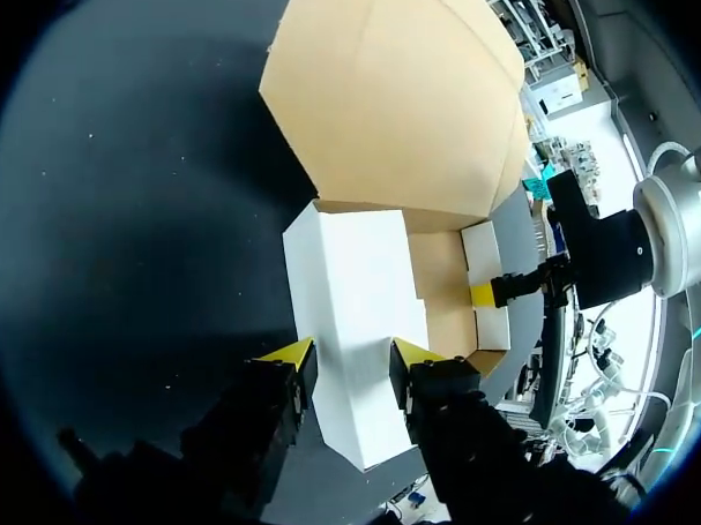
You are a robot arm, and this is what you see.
(1) depth of the point at column 282, row 57
Report lengths in meters. Just the number.
Solution: 0.061
(2) Okay, how far behind the point at column 465, row 391 does the point at column 291, row 299 sit? Report lengths in meters. Just the number.
Solution: 0.065
(3) what is distance of the point at column 217, row 265 to the camera
Report lengths in meters. Just the number.
Solution: 0.110
(4) So is the point at column 329, row 232 further from the camera than 0.22 m, would you say? Yes or no?
Solution: no
